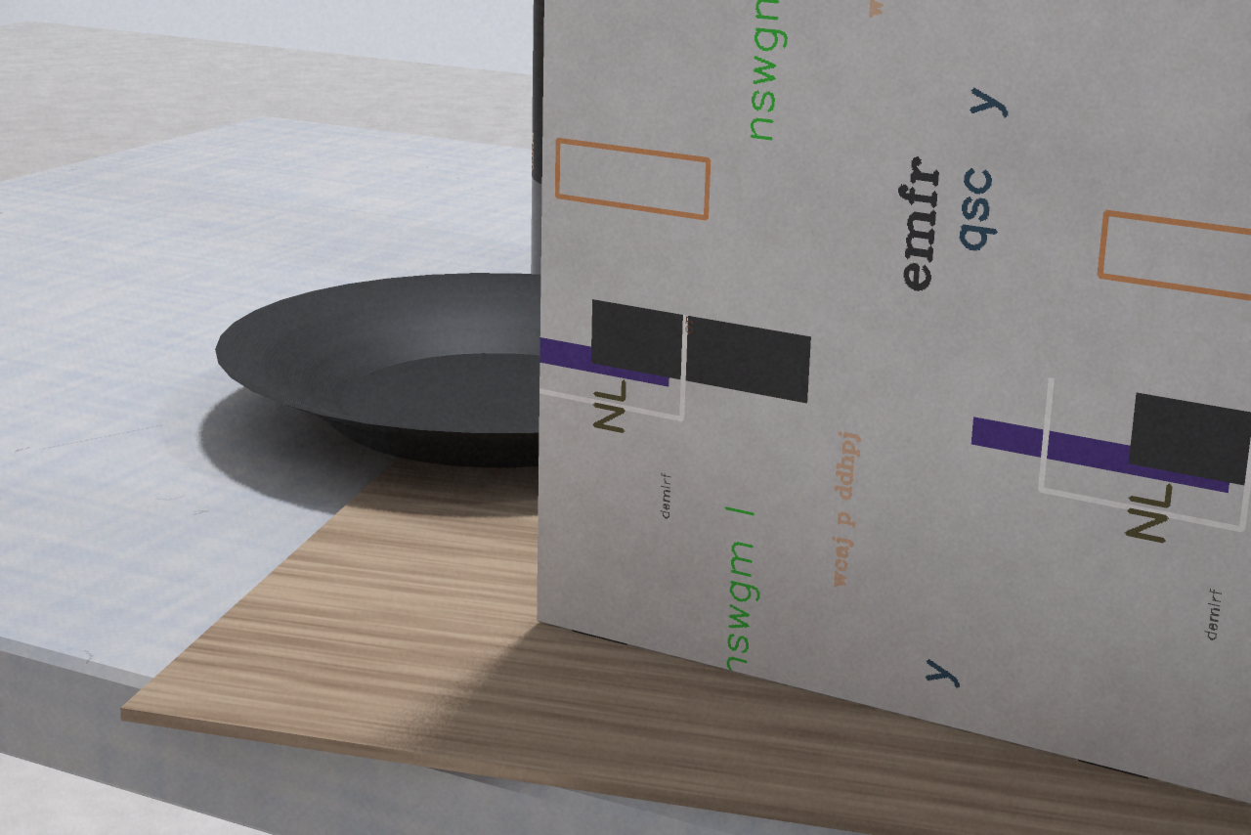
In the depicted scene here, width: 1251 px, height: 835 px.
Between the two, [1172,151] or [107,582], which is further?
[107,582]

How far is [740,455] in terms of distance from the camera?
1.294 feet

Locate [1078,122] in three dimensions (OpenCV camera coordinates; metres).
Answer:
(0.076, -0.049, 0.345)

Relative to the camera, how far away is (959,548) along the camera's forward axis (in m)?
0.377

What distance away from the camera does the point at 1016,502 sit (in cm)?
36.9

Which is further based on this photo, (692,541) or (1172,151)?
(692,541)

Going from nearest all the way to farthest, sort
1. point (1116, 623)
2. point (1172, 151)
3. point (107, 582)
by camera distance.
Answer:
1. point (1172, 151)
2. point (1116, 623)
3. point (107, 582)

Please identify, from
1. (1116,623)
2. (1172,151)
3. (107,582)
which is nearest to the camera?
(1172,151)

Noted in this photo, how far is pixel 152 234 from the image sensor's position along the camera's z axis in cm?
75.4

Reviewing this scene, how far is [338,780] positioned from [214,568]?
0.285 feet

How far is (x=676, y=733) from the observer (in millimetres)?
384

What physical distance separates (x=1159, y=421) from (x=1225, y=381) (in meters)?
0.013

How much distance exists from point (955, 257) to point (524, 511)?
16.0cm

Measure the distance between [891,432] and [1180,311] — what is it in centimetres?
5.8

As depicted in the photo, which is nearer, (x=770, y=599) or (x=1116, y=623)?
(x=1116, y=623)

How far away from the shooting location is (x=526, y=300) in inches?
24.21

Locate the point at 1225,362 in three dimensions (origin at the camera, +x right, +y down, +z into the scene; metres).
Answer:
(0.100, -0.009, 0.344)

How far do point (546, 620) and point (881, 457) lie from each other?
8.7 cm

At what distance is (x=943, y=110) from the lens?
1.168ft

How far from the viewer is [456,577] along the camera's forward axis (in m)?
0.452

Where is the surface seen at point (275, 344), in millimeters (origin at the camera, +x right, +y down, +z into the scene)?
(-96, -20, 565)

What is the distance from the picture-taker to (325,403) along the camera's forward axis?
0.542m

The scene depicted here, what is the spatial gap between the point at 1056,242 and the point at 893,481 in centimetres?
5.6
